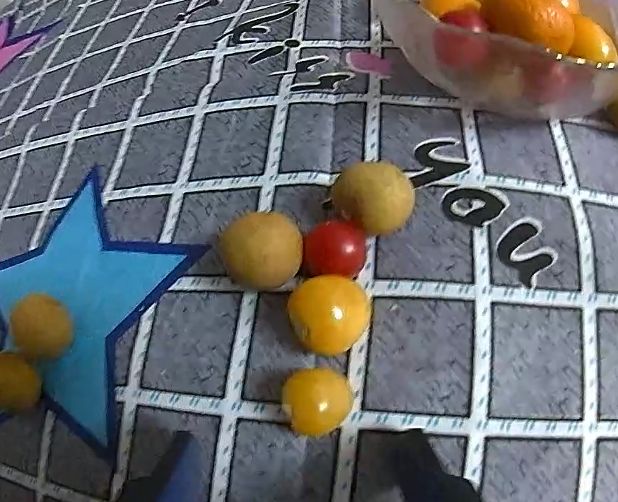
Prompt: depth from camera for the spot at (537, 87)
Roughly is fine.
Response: 13 centimetres

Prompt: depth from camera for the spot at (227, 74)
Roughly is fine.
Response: 20 centimetres

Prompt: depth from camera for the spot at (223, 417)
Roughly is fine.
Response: 13 centimetres

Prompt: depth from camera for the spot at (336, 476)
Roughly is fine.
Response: 12 centimetres

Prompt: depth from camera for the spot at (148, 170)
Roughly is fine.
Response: 18 centimetres

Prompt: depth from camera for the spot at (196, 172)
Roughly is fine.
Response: 18 centimetres

